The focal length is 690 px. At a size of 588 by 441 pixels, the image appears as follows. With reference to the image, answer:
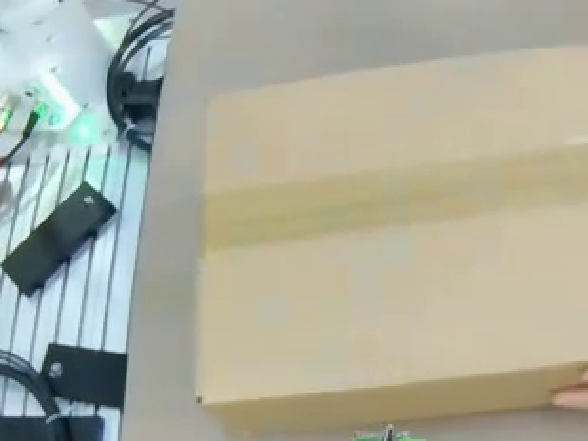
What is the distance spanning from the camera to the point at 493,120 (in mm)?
492

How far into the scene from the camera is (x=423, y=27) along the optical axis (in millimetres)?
696

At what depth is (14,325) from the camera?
2.501 feet

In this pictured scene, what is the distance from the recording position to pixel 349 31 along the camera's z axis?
70.8 cm

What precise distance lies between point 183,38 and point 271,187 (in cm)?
32.1

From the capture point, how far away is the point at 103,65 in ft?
2.905

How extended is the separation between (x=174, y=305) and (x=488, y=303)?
274 millimetres

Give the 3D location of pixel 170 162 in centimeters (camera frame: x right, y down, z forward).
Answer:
(-11.8, -5.6, 65.6)

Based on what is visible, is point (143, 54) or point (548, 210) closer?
point (548, 210)

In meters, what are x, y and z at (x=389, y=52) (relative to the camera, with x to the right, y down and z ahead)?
(0.094, -0.172, 0.685)

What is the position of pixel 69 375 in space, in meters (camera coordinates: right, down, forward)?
(-0.244, 0.162, 0.707)

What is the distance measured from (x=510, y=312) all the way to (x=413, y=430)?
134mm

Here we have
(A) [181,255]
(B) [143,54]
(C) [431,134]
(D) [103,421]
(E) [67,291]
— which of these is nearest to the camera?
(C) [431,134]

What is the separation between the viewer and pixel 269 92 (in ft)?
1.783

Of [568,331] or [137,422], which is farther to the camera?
[137,422]

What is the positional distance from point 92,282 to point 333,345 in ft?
1.434

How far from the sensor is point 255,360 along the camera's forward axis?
0.430 metres

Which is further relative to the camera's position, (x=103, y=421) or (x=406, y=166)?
(x=103, y=421)

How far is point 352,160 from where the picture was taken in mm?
495

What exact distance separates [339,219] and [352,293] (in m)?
0.056

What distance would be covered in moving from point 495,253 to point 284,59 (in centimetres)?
35.2

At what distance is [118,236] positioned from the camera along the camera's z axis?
2.642 feet

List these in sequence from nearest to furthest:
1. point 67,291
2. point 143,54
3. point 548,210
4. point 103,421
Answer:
point 548,210, point 103,421, point 67,291, point 143,54
